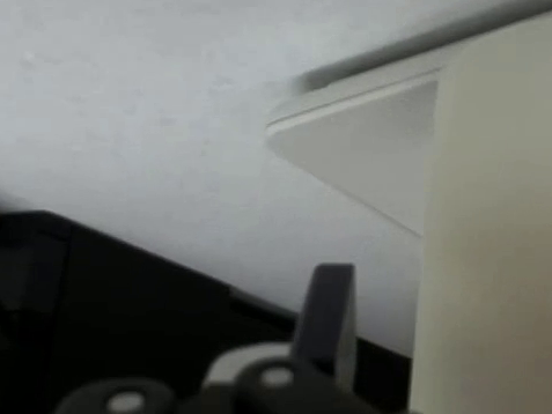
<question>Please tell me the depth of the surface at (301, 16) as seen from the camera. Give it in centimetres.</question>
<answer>22 centimetres</answer>
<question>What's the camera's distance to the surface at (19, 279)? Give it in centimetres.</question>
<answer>34 centimetres</answer>
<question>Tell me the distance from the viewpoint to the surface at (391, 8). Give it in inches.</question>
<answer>8 inches</answer>
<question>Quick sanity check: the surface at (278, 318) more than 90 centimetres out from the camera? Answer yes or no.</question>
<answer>no</answer>
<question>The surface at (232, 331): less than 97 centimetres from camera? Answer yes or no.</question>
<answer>yes</answer>
